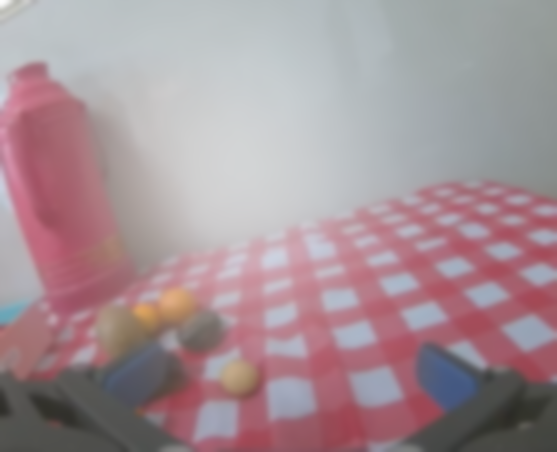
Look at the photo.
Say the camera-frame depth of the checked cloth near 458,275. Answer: Approx. 0.32 metres.
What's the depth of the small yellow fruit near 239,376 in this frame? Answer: Approx. 0.24 metres.
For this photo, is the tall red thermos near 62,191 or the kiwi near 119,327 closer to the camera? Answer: The kiwi.
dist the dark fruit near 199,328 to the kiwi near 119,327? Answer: Approx. 0.07 metres.
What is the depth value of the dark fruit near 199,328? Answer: Approx. 0.31 metres.
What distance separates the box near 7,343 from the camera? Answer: Approx. 0.31 metres.
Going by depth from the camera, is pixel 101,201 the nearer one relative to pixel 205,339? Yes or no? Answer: No.
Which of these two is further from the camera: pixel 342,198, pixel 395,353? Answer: Pixel 342,198.
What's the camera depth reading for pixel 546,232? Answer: Approx. 0.34 metres.
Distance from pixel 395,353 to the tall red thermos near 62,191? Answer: Approx. 0.44 metres.
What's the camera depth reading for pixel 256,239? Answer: Approx. 0.59 metres.
